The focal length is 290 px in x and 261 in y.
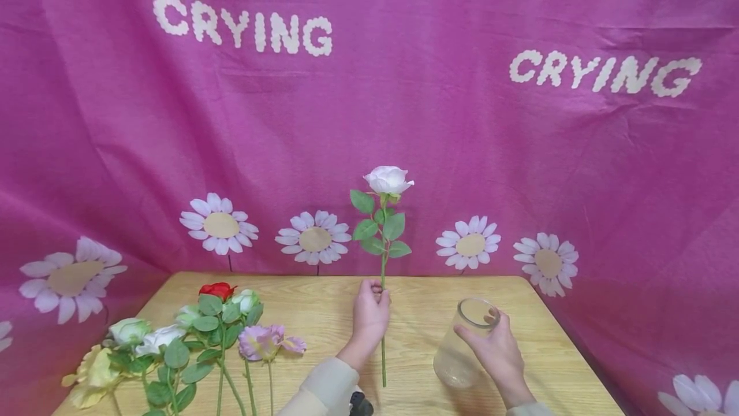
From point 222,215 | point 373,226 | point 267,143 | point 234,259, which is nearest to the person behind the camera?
point 373,226

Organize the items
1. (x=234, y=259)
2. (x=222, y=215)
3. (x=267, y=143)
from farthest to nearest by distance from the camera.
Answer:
(x=234, y=259), (x=222, y=215), (x=267, y=143)

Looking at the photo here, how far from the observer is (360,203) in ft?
1.690

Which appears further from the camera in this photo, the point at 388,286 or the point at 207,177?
the point at 388,286

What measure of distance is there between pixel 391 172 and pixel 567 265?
0.502 m

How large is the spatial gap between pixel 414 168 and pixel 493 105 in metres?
0.209

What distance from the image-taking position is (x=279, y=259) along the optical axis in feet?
2.472

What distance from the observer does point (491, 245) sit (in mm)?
763

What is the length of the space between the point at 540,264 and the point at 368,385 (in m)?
0.541

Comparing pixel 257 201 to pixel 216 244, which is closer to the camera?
pixel 257 201

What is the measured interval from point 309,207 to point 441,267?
0.403 m

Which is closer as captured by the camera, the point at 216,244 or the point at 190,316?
the point at 190,316

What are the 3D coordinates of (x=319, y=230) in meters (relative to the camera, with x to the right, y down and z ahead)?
(-0.112, 0.061, 0.712)

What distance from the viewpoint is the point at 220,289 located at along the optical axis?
679 millimetres

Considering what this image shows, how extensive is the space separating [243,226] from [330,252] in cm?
22.4

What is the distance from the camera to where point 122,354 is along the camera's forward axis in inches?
22.15

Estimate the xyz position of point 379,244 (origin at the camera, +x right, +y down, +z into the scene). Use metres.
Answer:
(0.025, 0.071, 0.511)

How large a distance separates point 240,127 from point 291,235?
0.948 feet

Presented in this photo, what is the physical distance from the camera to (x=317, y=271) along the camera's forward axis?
788 mm

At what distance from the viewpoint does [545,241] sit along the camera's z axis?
0.720 meters

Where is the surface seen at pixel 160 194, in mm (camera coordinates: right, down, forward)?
(-433, -32, 614)

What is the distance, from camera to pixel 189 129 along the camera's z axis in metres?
0.543

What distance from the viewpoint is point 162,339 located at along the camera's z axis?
55.9cm
